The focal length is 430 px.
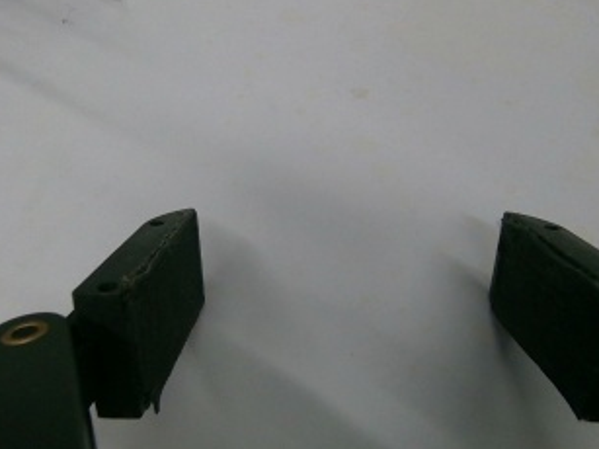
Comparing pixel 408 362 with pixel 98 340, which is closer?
pixel 98 340

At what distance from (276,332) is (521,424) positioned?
0.06 m

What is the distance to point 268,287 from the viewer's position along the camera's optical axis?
111mm

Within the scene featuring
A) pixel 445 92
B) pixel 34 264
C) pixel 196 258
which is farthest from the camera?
pixel 445 92

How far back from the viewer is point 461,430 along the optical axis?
3.73 inches

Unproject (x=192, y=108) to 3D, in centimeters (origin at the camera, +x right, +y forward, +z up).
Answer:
(-3.5, 13.8, 3.8)

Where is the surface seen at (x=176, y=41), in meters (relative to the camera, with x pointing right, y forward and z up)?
(-0.044, 0.153, 0.065)

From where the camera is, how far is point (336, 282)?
4.36 inches

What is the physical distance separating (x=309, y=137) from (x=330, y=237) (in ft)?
0.11

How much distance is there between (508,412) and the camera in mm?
84

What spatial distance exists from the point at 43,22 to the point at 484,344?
18.2 cm

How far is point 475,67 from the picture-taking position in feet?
0.47

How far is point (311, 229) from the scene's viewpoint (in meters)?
0.12

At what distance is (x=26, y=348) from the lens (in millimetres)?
58

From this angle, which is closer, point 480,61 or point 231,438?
point 231,438

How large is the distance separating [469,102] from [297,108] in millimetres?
56

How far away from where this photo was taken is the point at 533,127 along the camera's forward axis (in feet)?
0.43

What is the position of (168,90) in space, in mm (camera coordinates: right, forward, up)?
(-43, 142, 45)

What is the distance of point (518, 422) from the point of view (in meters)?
0.08

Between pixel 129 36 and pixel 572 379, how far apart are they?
16.6 cm

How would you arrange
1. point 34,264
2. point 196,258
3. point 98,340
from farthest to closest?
point 34,264 > point 196,258 > point 98,340

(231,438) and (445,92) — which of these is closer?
(231,438)
